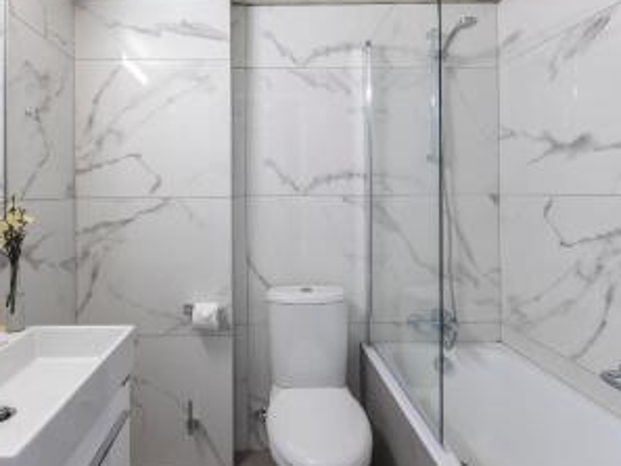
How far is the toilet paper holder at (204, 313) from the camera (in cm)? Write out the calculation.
Edge pixels: (183, 315), (225, 315)
True size ≈ 19.2 cm
Apparent size = 225 - 183 = 42 px
Focal length ≈ 460 px
Distance = focal length · true size / apparent size = 460 · 19.2 / 42 = 210.3 cm
